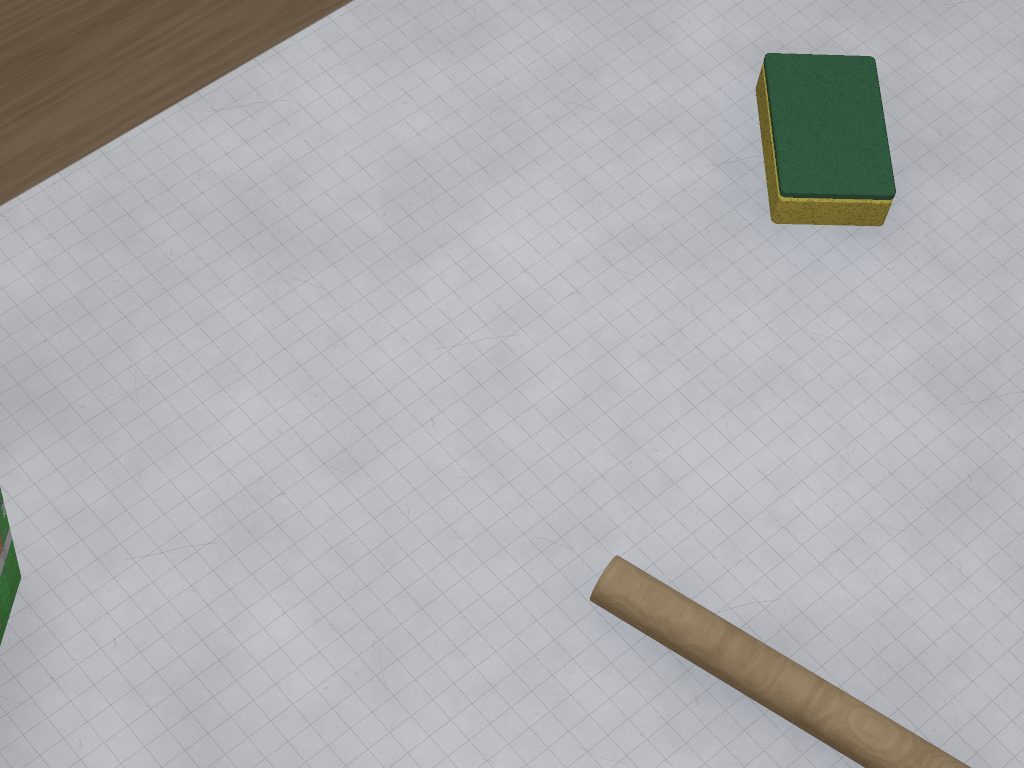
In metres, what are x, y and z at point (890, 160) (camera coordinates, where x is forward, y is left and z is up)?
(1.143, -0.200, 0.118)

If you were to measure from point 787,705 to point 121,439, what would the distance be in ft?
1.124

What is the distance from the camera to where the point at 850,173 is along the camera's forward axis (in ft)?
3.725

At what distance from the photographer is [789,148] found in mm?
1140

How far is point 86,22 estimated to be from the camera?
6.886ft

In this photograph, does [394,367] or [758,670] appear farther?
[394,367]

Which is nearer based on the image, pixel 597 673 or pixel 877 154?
pixel 597 673

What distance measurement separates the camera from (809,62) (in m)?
1.173

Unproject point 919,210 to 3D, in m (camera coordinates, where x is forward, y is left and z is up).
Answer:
(1.165, -0.220, 0.093)

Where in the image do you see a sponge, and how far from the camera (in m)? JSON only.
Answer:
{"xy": [824, 140], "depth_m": 1.145}

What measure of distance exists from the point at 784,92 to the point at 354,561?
0.353 meters

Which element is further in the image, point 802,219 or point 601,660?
point 802,219

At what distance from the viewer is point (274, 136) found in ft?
3.782

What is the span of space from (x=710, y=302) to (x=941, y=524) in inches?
6.52

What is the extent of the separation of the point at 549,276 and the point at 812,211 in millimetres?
145

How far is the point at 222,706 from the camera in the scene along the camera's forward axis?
98.1cm

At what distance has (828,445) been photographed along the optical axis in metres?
1.082

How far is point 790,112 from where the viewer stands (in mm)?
1153
